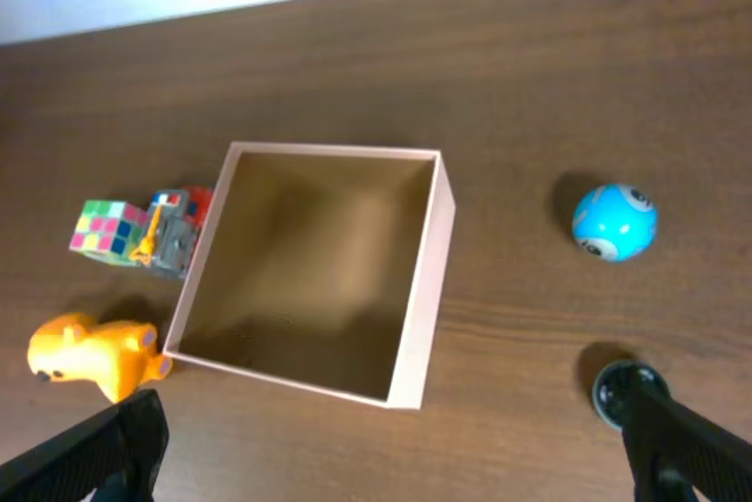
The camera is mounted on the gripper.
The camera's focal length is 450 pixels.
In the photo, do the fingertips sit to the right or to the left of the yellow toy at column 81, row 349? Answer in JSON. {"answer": "right"}
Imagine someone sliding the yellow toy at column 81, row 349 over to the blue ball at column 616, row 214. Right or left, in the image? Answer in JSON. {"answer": "right"}
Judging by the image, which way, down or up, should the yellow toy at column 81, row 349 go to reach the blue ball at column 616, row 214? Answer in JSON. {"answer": "up"}
